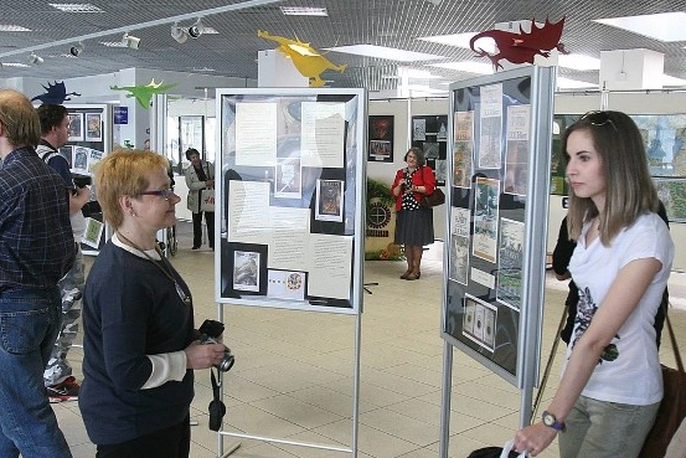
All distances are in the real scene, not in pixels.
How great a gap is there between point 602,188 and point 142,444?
1.40 m

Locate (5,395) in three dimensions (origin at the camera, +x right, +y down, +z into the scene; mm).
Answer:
(-1269, 627, 2879)

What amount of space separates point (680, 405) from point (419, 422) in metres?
2.40

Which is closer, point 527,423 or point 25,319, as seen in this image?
point 527,423

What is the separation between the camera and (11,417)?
2911 mm

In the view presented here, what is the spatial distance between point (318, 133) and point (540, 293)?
4.58 ft

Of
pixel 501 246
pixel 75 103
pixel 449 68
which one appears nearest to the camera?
pixel 501 246

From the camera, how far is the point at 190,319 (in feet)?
7.18

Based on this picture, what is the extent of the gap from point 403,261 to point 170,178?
8350mm

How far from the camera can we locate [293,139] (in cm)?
338

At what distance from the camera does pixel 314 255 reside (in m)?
3.41

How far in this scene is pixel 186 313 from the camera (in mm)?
2160

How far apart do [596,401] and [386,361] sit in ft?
11.9

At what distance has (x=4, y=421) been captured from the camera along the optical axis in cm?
293

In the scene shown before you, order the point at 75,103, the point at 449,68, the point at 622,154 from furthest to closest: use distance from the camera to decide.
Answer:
the point at 449,68 → the point at 75,103 → the point at 622,154

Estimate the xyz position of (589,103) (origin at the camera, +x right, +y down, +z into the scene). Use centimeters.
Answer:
(284, -144, 871)

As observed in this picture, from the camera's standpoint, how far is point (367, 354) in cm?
569

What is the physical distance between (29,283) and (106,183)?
91cm

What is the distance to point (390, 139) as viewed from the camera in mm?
10607

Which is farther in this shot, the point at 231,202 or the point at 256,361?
the point at 256,361

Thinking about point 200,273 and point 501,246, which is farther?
point 200,273

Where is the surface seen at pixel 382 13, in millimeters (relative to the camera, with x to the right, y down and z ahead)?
(478, -2571, 9137)

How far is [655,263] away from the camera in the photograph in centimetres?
182
